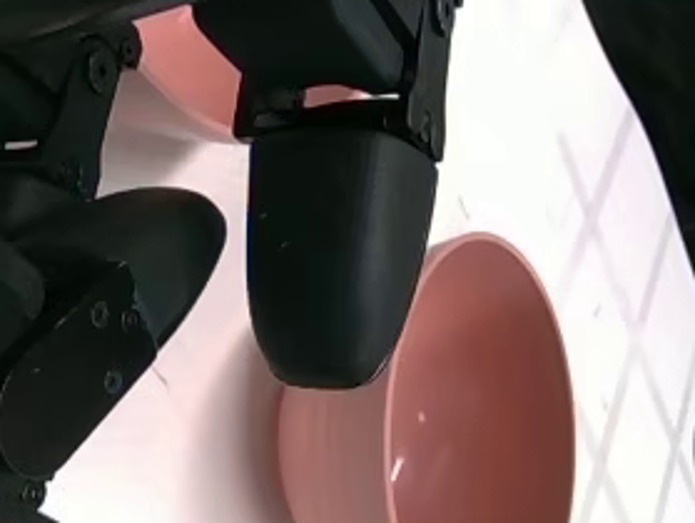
* **real distance the surface at (195, 155) to the surface at (638, 18):** 27.5 in
* **depth reading for the surface at (312, 125):** 5.3 in
* **the surface at (203, 332) / the surface at (462, 374) distance:** 4.0 in
* **sensor-to-surface at (203, 332) distance:** 10.7 in
* **the surface at (604, 217)-the surface at (462, 374) closer to camera:** the surface at (462, 374)
* **closest to lens, the surface at (125, 302) or the surface at (638, 18):** the surface at (125, 302)
* **the surface at (195, 155) camera range:** 10.5 in
* **Euclidean distance the surface at (604, 217) to the surface at (312, 125):** 17.3 in
